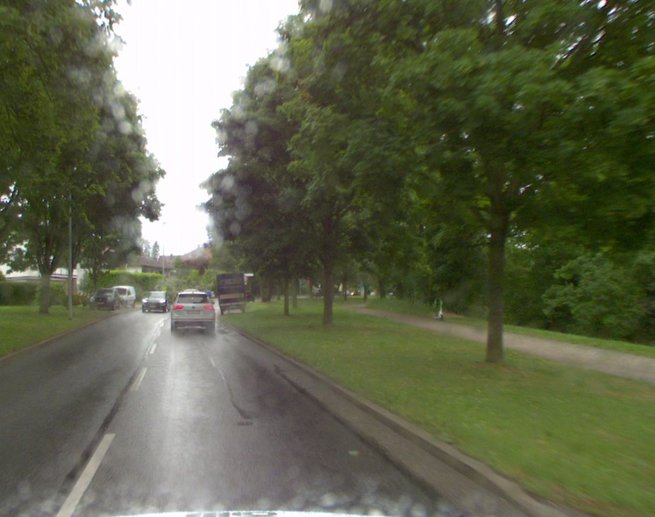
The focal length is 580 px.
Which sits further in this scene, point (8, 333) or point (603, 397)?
point (8, 333)

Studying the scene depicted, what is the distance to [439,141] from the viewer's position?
30.6 ft

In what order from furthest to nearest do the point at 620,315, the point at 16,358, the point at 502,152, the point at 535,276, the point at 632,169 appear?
the point at 535,276 > the point at 620,315 > the point at 16,358 > the point at 502,152 > the point at 632,169

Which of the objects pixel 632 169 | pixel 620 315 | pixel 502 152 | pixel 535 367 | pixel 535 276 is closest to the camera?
pixel 632 169

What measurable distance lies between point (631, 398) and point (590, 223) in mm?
2774

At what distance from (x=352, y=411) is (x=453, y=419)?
1733 mm

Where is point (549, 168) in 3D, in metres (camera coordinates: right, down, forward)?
(3.43, -1.42, 10.24)

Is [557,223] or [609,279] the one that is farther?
[609,279]

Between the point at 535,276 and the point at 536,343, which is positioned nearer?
the point at 536,343

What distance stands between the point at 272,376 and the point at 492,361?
13.7 feet

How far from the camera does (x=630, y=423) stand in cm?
646

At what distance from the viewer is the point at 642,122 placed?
8.65 metres

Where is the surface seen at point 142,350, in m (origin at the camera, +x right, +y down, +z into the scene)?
(-5.22, 2.51, 15.25)

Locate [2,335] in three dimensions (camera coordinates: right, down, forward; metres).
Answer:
(-10.39, 2.39, 16.69)

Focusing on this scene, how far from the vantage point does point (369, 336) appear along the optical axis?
17.5 metres

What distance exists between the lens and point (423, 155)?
9.18 m

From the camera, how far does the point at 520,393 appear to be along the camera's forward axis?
7978 millimetres

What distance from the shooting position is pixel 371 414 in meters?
7.25

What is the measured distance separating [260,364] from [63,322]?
14.9 meters

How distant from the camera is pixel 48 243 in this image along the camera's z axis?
2907 cm

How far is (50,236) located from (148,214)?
550 cm

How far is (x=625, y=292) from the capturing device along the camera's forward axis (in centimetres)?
2501

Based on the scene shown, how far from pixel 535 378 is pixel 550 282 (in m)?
25.7
